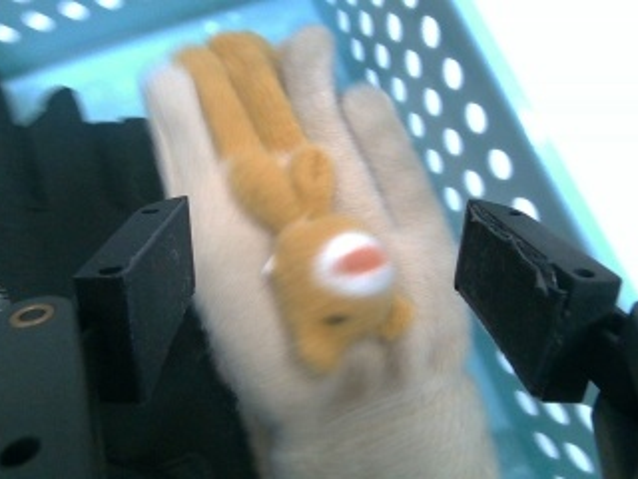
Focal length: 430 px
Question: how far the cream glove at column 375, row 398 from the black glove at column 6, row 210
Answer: 13.6 centimeters.

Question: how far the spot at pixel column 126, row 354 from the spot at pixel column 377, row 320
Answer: 7.4 centimeters.

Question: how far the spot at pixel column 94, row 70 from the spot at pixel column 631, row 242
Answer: 24.9 centimeters.

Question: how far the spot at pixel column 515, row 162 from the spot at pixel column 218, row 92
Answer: 9.9 centimeters.

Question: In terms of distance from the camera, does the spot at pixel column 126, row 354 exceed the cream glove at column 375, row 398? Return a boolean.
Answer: False

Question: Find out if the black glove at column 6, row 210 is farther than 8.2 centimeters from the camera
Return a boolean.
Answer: True

